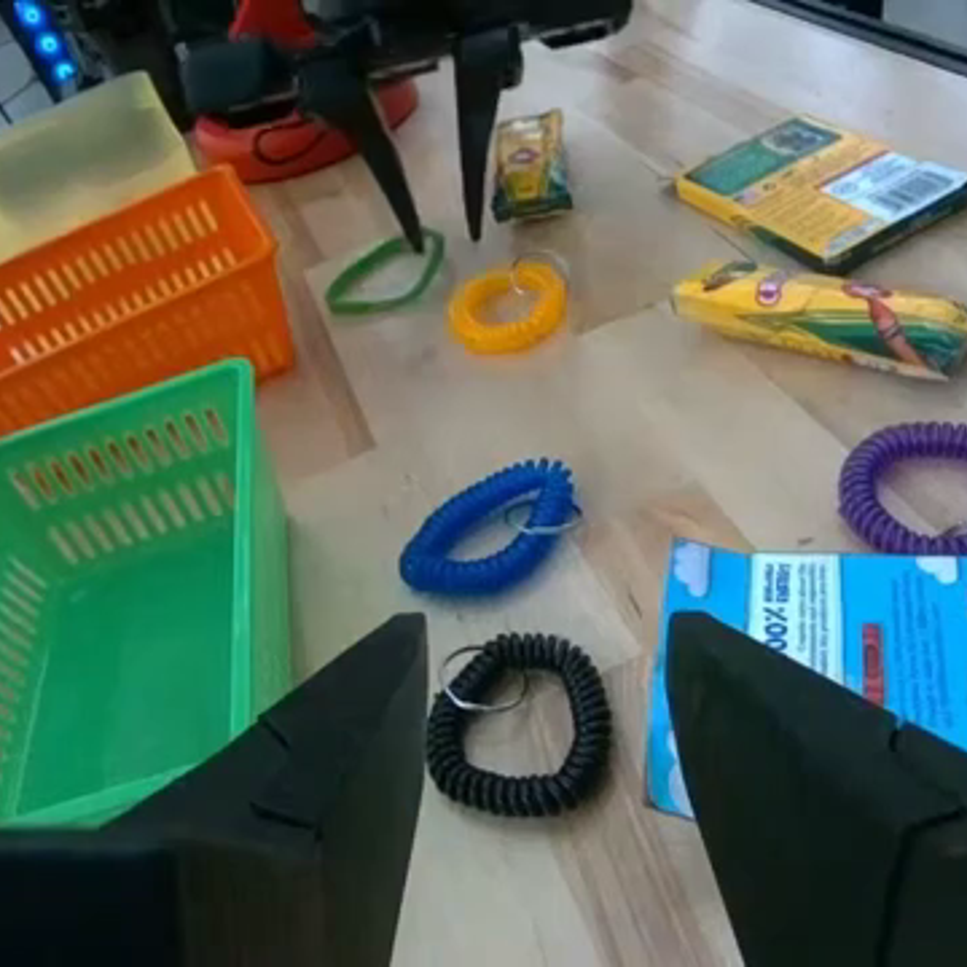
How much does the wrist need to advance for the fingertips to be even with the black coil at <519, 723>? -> ~97mm.
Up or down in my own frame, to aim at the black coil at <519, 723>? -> Down.
